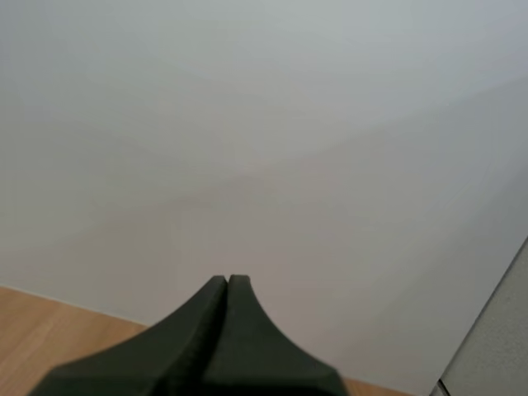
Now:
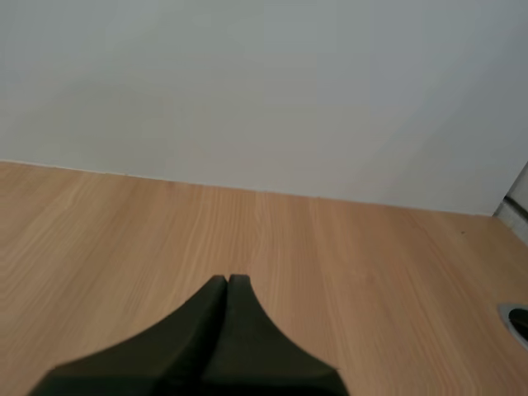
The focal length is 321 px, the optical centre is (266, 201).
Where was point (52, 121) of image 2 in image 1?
[15, 280]
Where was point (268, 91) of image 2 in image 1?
hidden
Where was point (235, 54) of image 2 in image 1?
[194, 253]
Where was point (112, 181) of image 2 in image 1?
[57, 342]
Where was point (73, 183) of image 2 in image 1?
[15, 343]
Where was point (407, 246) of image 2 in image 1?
out of view
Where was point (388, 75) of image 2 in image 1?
[317, 283]
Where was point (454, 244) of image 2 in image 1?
out of view
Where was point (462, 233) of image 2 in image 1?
out of view
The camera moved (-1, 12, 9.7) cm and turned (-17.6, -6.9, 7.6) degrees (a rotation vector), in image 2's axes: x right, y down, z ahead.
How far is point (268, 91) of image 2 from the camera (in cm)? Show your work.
In image 1: hidden, so can't triangulate
Depth ≈ 42.1 cm
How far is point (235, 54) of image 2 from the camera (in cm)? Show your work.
In image 1: (194, 253)
Lens distortion: small
Without the rotation = (194, 253) rotated by (17.6, 6.9, -7.6) degrees = (235, 160)
Parallax in y = 160 − 54 = 106 px
Pixels from centre = 160 − 201 = -41 px
Depth = (focal length × move down − pixels from centre × move ahead) ÷ parallax = (321 × 12 − (-41) × 9.7) ÷ 106 = (3852 − (-397.7)) ÷ 106 = 4249.7 ÷ 106 = 40.1 cm
